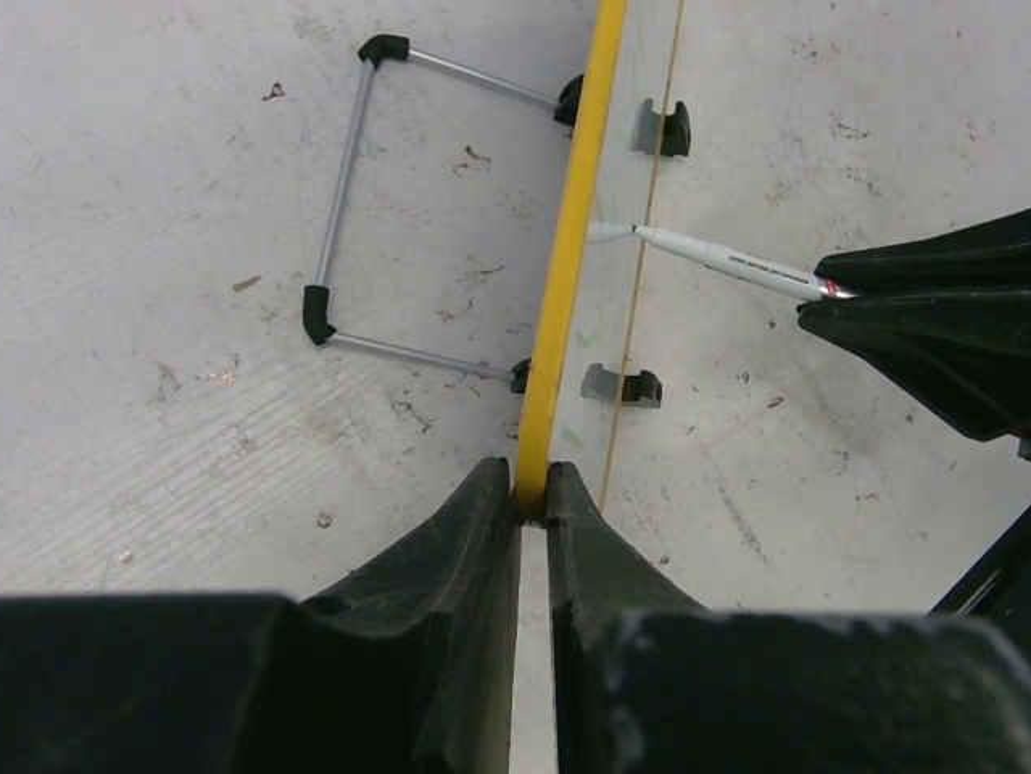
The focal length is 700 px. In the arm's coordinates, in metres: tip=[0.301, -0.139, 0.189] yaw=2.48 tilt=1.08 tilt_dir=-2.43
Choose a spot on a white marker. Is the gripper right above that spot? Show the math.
White marker: pixel (769, 274)
Going straight down, the gripper lands at: (412, 491)
Offset right in the picture ≈ 0.115 m
Offset up in the picture ≈ 0.079 m
Picture right, in the arm's axes = (cos(yaw), sin(yaw)) = (cos(2.48), sin(2.48)) = (-0.789, 0.614)
Picture up, in the arm's axes = (-sin(yaw), cos(yaw)) = (-0.614, -0.789)
Move = offset right × picture right + offset up × picture up = 0.115 × (-0.789, 0.614) + 0.079 × (-0.614, -0.789) = (-0.139, 0.008) m
New position = tip + move = (0.301, -0.139) + (-0.139, 0.008) = (0.162, -0.131) m
Distance to move = √((-0.139)² + 0.008²) = 0.139 m
Lined up (within 0.02 m)? 0.139 ≥ 0.02, so no
